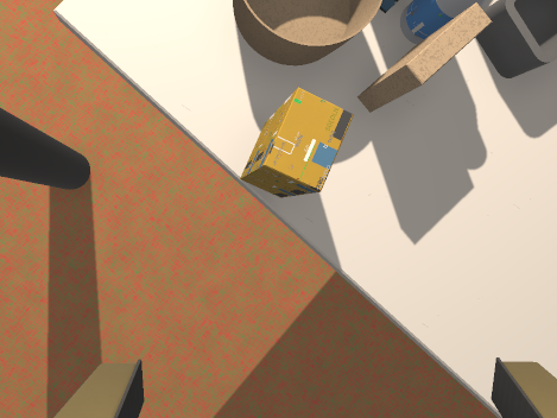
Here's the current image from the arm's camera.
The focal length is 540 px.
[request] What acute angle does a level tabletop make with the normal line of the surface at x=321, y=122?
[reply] about 90°
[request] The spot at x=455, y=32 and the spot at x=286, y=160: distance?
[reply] about 0.172 m
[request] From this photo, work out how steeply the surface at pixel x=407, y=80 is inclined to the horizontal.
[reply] about 90°
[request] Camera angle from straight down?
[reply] about 10°
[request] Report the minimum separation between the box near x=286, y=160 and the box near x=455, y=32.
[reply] about 0.067 m
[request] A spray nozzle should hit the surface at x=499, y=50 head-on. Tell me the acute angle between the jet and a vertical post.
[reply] about 90°
